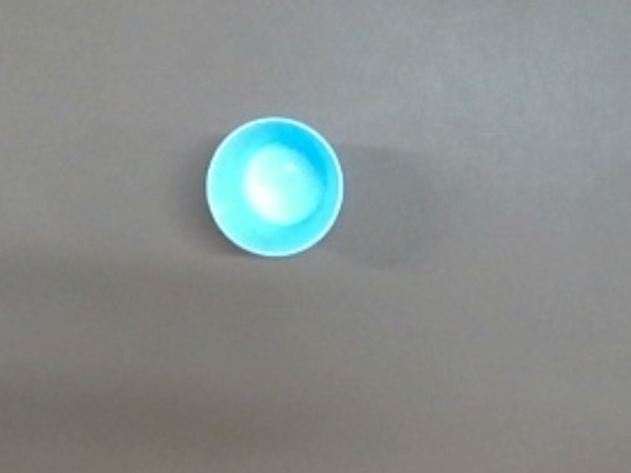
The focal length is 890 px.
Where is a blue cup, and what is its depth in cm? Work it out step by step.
Pixel: (277, 186)
Endpoints: (274, 119), (274, 257)
Apparent span = 257 − 119 = 138 px
Real span ≈ 8.4 cm
Depth = focal length × real span / apparent span = 890 × 8.4 / 138 = 54.2 cm
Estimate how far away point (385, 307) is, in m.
0.59
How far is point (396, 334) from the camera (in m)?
0.59
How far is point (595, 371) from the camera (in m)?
0.59
